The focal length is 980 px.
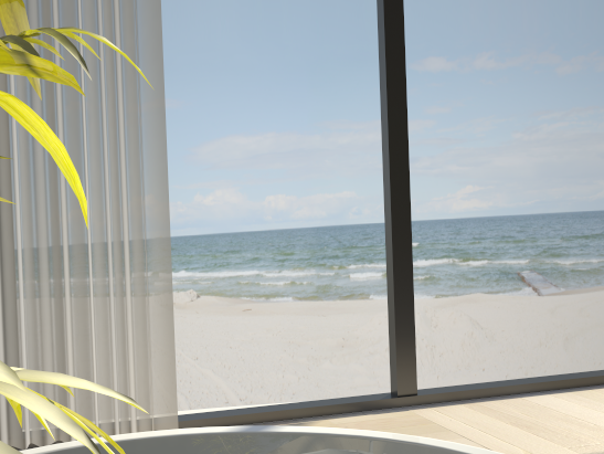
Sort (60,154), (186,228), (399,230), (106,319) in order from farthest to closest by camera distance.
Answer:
1. (186,228)
2. (399,230)
3. (106,319)
4. (60,154)

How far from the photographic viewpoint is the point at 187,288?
1360 centimetres

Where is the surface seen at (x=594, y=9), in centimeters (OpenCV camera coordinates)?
(414, -309, 1403)

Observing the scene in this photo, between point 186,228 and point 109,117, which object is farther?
point 186,228

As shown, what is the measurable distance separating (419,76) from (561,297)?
375cm

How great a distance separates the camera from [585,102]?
46.2ft

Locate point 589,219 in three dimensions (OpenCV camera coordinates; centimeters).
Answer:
(408, -11, 1416)

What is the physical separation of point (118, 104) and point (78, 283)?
55 cm

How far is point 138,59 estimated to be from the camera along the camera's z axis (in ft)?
9.83

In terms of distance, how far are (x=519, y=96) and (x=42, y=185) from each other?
1196 centimetres

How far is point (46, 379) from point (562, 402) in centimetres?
311

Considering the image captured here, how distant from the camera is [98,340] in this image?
9.77 ft

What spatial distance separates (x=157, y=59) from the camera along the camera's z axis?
297 centimetres

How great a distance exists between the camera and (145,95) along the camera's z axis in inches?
118

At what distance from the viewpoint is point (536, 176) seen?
14133 mm

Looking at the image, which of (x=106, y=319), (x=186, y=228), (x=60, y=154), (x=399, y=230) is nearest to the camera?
(x=60, y=154)

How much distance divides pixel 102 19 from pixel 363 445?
1.50 meters

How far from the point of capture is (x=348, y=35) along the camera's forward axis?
1389 centimetres

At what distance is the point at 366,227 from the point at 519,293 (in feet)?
7.87

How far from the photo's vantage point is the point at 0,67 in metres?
0.47

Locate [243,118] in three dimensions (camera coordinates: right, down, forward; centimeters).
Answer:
(-82, -152, 1370)

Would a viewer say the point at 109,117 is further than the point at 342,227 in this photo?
No

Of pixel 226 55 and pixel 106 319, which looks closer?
pixel 106 319
